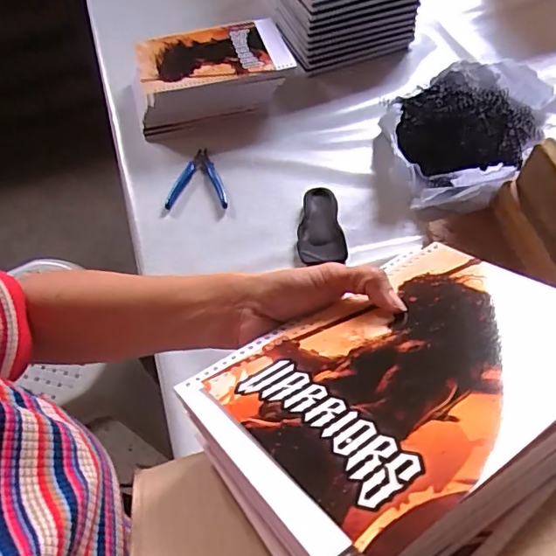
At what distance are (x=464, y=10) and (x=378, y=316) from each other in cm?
87.7

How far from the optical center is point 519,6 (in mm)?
957

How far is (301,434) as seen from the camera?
0.254m

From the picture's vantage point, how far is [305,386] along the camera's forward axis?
0.284 m

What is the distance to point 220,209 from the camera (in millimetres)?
707

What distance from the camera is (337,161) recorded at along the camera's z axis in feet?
2.474

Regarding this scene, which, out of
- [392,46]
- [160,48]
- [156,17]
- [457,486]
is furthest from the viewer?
[156,17]

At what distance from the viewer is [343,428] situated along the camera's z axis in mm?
252

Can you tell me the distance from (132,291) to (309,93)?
1.947 feet

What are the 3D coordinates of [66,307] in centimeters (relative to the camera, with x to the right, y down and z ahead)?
(-15.1, 2.1, 37.3)

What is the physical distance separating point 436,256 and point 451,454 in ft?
0.560

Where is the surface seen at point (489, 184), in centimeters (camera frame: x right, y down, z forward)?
(26.0, -11.5, 63.7)

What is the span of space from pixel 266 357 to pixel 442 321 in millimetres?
107

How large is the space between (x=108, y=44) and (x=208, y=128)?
604 mm

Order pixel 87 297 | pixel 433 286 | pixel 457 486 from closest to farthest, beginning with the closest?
1. pixel 457 486
2. pixel 433 286
3. pixel 87 297

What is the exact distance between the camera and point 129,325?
14.63 inches

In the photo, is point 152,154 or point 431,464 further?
point 152,154

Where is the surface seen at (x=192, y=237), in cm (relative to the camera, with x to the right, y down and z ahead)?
(-11.5, -5.5, 70.2)

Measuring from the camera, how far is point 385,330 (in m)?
0.311

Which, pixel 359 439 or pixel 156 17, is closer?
pixel 359 439

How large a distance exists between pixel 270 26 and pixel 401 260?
1.993 feet

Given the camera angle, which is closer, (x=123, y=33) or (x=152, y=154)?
(x=152, y=154)

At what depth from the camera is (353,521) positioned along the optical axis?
20.8cm
